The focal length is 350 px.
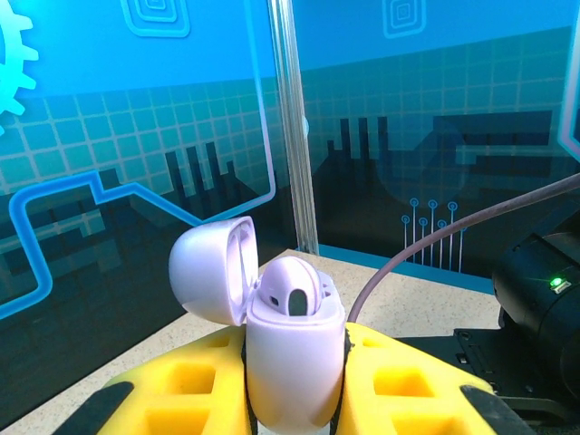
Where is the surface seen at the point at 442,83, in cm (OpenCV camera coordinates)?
(26.1, -22.7, 59.8)

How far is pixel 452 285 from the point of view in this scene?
656mm

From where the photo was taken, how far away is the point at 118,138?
536 mm

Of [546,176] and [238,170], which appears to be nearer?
[546,176]

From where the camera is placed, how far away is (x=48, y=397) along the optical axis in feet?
1.630

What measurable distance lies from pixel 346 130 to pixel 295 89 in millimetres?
147

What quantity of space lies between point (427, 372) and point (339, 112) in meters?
0.726

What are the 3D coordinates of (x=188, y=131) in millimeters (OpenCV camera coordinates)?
(-182, -152, 628)

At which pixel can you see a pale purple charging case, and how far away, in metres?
[292,362], 0.063 metres

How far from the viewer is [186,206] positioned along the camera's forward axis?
0.641m

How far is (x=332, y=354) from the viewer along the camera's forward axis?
2.57 inches

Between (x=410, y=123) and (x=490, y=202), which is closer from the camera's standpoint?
(x=490, y=202)

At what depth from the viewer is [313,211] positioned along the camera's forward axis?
0.872 m

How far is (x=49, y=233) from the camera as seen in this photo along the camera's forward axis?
480 mm

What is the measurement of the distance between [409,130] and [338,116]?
0.157 m

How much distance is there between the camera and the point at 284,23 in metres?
0.727

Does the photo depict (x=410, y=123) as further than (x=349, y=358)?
Yes

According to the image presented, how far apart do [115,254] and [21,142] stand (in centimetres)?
19.9
